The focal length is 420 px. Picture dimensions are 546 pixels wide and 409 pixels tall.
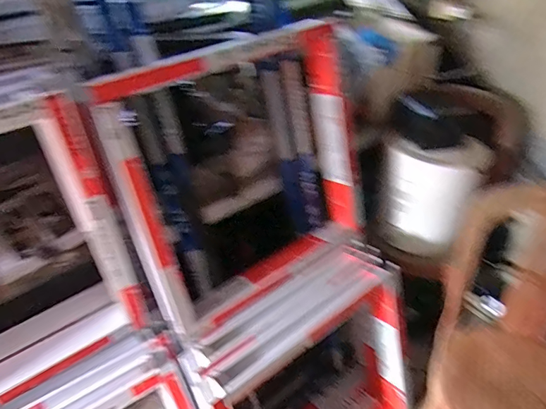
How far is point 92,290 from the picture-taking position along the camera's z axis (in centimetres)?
103.1

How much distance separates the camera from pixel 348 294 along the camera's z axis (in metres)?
1.076

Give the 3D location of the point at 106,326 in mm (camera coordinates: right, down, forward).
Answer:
(-378, 279, 962)

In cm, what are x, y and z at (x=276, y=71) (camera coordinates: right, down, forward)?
(1.0, -33.3, 105.8)

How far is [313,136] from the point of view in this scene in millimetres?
1129

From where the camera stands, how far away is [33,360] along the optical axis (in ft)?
2.968

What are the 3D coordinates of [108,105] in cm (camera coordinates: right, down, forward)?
(-28.5, -17.1, 73.1)

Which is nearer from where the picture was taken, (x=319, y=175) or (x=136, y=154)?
(x=136, y=154)

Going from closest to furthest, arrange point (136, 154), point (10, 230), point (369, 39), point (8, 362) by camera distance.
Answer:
1. point (136, 154)
2. point (8, 362)
3. point (10, 230)
4. point (369, 39)

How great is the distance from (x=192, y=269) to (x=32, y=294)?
366 mm

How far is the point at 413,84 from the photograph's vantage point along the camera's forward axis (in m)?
1.437

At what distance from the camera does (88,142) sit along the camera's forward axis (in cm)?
73.8

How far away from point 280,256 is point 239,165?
298 mm

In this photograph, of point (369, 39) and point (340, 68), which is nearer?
point (340, 68)

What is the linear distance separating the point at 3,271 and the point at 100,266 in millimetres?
231

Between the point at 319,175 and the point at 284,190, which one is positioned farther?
the point at 284,190

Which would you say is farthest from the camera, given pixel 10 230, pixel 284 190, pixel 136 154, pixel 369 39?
pixel 369 39

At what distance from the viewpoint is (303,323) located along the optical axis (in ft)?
3.348

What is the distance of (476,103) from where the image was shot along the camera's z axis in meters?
1.339

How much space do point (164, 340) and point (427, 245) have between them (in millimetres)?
859

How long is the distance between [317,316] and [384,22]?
107.4cm

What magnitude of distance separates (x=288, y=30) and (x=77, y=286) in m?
0.780

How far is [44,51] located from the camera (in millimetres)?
810
